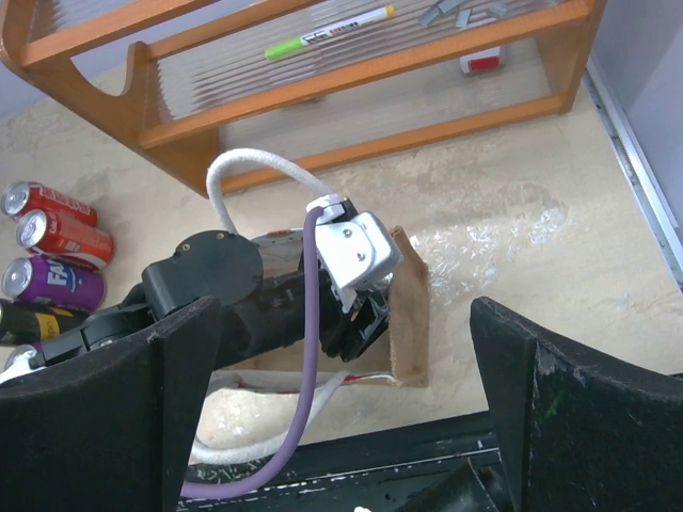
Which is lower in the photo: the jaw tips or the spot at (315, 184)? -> the jaw tips
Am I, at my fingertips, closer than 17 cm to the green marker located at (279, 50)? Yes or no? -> no
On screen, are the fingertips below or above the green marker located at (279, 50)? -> below
